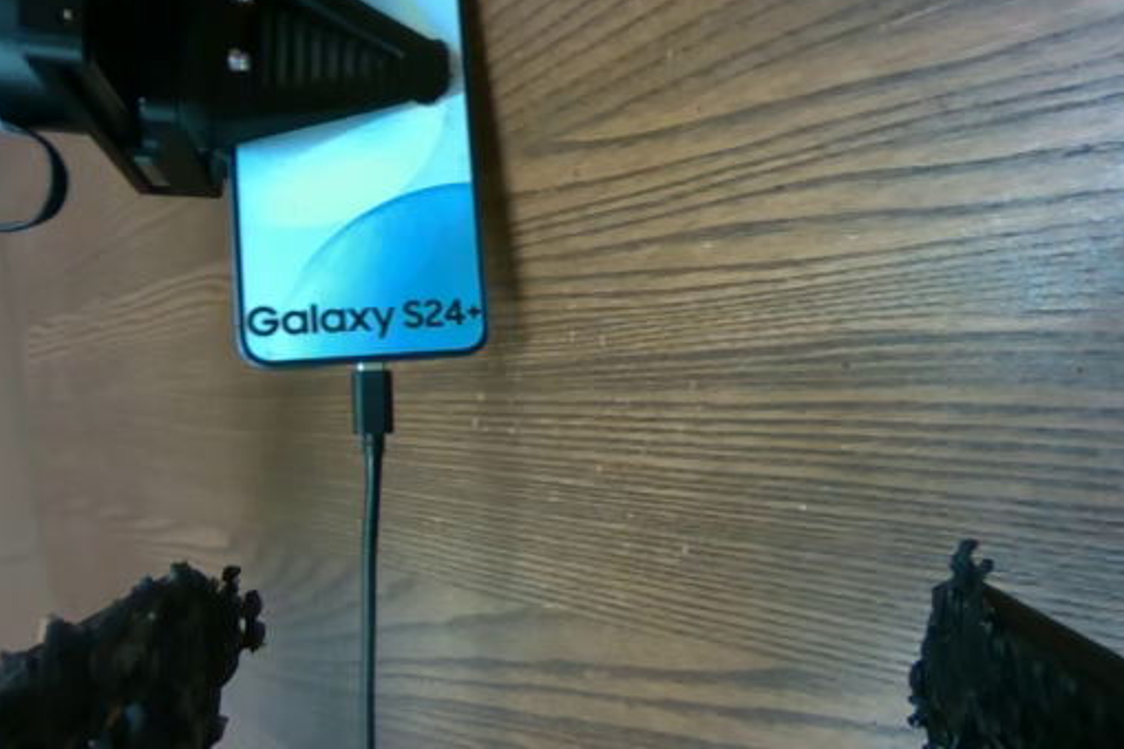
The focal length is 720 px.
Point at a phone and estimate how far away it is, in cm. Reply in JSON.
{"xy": [361, 286], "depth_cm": 22.2}
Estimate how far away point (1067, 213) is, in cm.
14.9
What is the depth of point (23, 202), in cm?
67.2
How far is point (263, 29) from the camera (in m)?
0.210
